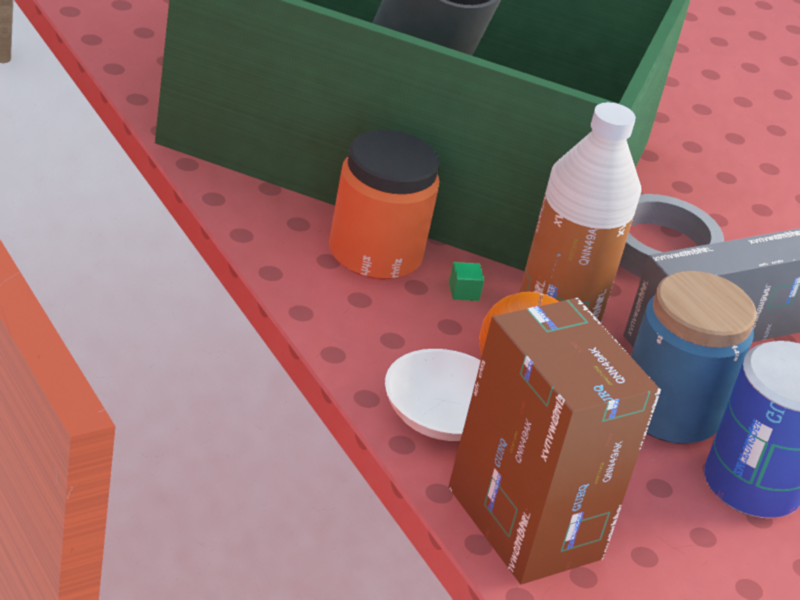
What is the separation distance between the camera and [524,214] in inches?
56.58

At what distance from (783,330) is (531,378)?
1.302 ft

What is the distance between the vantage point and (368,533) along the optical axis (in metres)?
2.161

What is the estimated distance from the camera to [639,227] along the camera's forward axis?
1.547 meters

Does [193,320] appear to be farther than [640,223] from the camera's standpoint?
Yes

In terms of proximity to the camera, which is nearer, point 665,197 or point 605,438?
point 605,438

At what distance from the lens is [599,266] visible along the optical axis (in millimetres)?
1349

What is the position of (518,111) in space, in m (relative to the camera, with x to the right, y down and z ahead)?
(0.092, -0.146, 1.388)

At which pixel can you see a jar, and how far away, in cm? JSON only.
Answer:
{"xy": [384, 204], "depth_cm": 137.4}

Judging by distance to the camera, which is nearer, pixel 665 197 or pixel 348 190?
pixel 348 190

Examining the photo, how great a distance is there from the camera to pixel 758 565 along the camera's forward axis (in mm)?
1240

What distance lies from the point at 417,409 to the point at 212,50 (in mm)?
359

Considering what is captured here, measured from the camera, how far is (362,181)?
1.375 metres

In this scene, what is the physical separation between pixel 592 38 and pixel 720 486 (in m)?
0.501

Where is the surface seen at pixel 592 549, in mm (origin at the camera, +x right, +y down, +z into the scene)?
(129, 167, 1203)

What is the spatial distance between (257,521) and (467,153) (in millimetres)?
847

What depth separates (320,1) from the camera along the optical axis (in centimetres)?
168.6

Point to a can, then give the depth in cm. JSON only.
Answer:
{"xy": [760, 435], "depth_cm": 123.3}

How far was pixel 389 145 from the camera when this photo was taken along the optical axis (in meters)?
1.399
